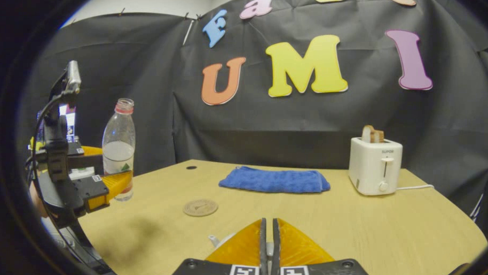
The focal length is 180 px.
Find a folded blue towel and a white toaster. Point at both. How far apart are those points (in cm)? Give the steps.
Folded blue towel: pixel (274, 181), depth: about 57.2 cm
White toaster: pixel (374, 166), depth: about 41.7 cm
Difference across the image: about 27.7 cm
Depth difference = 57.2 - 41.7 = 15.5 cm
Straight-line distance = sqrt(difference across the image^2 + depth difference^2) = sqrt(27.7^2 + 15.5^2) = 31.7 cm
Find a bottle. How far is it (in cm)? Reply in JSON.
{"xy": [118, 151], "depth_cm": 18.6}
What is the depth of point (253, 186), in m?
0.539
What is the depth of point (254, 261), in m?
0.082
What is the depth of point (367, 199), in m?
0.422
